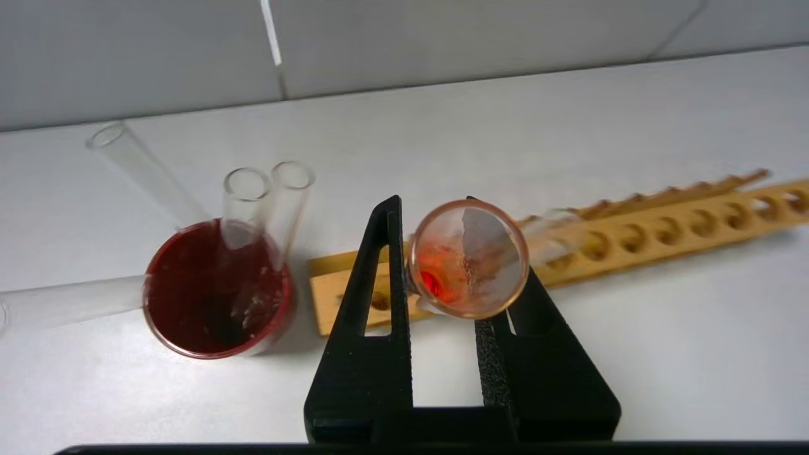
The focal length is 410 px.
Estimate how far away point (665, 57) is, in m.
0.457
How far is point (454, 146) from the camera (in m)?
0.388
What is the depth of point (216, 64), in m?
0.324
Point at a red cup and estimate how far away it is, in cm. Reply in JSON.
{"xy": [200, 283], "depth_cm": 26.9}
